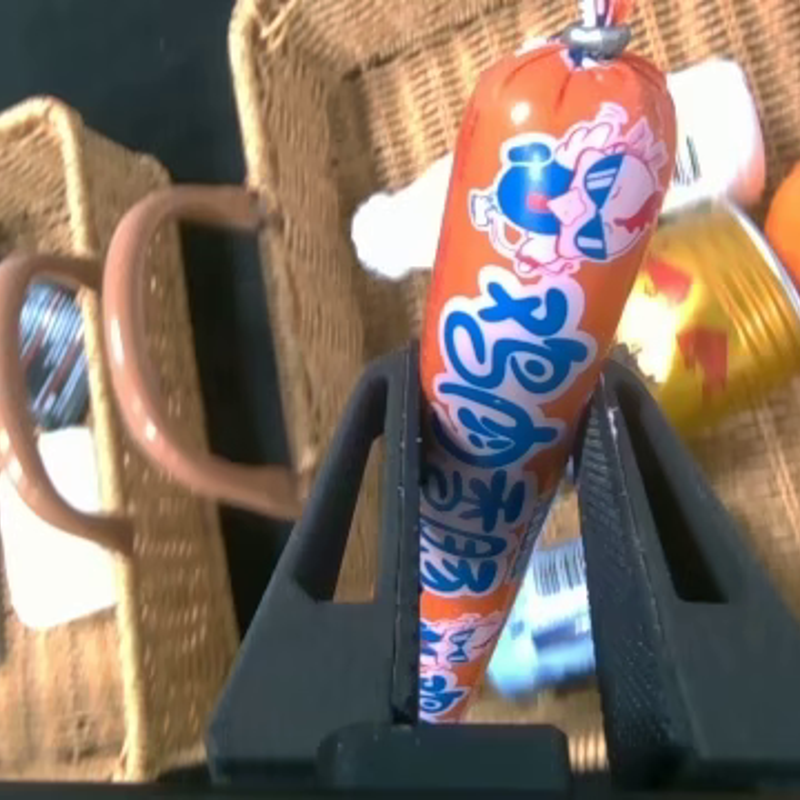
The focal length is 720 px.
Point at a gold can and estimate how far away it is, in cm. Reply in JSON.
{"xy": [723, 312], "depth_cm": 20.6}
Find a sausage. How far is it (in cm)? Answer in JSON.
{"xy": [538, 267], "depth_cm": 9.2}
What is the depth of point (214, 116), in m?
0.365
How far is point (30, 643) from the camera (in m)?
0.360
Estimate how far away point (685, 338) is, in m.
0.205
